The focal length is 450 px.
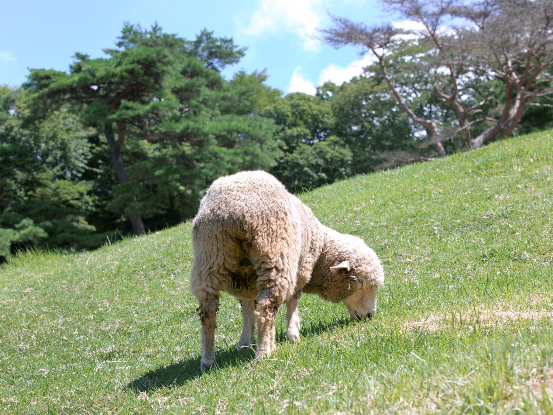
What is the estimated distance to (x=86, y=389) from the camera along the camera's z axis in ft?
14.5

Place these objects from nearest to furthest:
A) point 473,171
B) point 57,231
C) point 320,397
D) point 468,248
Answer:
point 320,397
point 468,248
point 473,171
point 57,231

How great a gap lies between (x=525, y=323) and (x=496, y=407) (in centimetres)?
175

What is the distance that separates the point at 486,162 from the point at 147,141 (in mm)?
22244

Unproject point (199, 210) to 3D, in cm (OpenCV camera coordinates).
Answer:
(-76, 3, 443)

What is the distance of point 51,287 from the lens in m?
8.65

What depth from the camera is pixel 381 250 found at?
7.77m

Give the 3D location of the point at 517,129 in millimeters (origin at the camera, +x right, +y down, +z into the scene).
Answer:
(17005, -5458, 31029)

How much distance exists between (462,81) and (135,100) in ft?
81.7

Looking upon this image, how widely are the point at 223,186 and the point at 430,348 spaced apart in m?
2.23

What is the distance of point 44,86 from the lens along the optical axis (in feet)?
72.6

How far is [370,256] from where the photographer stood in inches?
217

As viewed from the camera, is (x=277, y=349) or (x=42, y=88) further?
(x=42, y=88)

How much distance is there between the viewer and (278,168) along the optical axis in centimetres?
3497

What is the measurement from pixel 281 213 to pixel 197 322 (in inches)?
110

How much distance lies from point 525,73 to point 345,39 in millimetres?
8573

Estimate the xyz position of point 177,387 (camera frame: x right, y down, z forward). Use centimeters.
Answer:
(-86, 156, 388)

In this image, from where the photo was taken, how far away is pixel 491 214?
313 inches

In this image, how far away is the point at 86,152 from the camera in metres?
27.9

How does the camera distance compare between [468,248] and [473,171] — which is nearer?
[468,248]

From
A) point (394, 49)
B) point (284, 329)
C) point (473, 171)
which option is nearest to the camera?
point (284, 329)

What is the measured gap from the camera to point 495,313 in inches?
164

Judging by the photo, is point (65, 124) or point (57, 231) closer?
point (57, 231)
